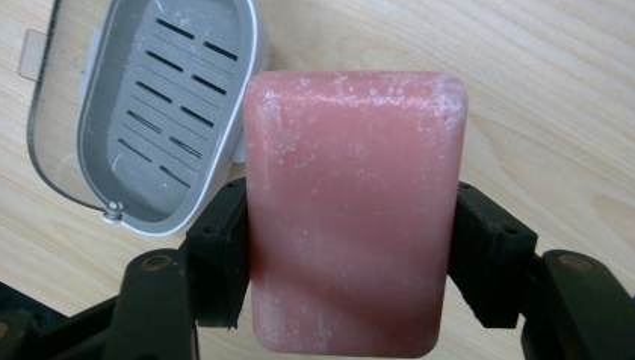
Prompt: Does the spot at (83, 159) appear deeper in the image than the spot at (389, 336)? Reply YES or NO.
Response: YES.

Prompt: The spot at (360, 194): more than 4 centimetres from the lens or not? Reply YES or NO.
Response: YES.

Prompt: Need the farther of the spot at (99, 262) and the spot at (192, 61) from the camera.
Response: spot at (99, 262)

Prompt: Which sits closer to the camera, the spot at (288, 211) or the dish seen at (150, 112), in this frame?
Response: spot at (288, 211)

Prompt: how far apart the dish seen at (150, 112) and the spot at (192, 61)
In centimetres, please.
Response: 3.7

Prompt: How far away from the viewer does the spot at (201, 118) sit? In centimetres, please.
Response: 16.1

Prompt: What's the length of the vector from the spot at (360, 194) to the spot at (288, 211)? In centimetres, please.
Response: 1.8

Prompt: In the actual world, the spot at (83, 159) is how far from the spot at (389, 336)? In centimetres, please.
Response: 17.2

